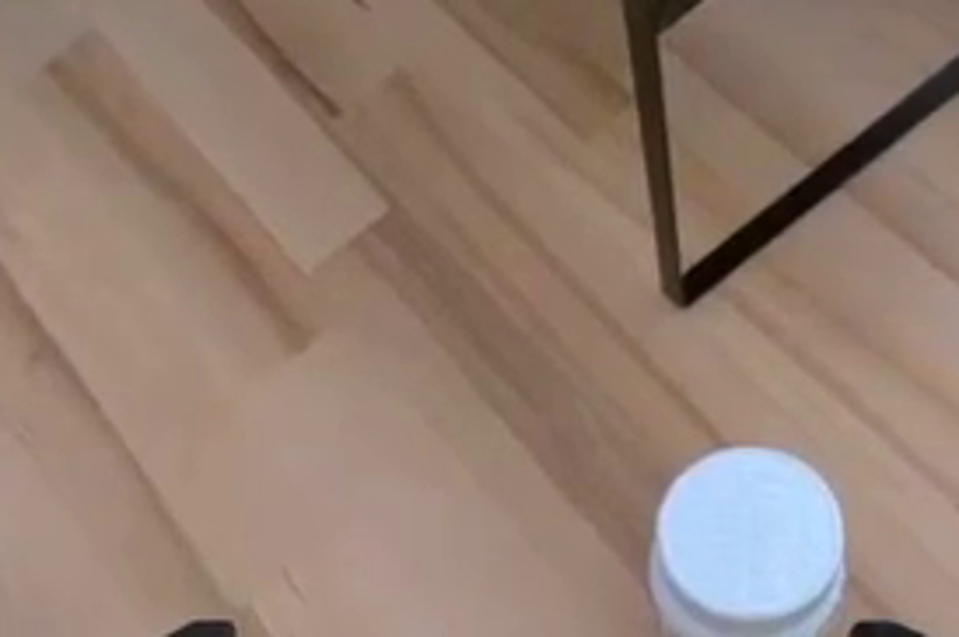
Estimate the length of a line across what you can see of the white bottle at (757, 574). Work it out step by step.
Real span ≈ 4.4 cm
Opposite edges: (652, 574), (845, 574)
Apparent span = 845 − 652 = 193 px
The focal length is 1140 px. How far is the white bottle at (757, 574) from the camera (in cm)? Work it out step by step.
Depth = focal length × real span ÷ apparent span = 1140 × 4.4 ÷ 193 = 26.0 cm
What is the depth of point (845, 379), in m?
0.38
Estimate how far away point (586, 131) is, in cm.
43.0
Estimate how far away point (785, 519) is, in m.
0.27
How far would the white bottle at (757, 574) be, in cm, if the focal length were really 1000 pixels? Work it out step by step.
Depth = focal length × real span ÷ apparent span = 1000 × 4.4 ÷ 193 = 22.8 cm
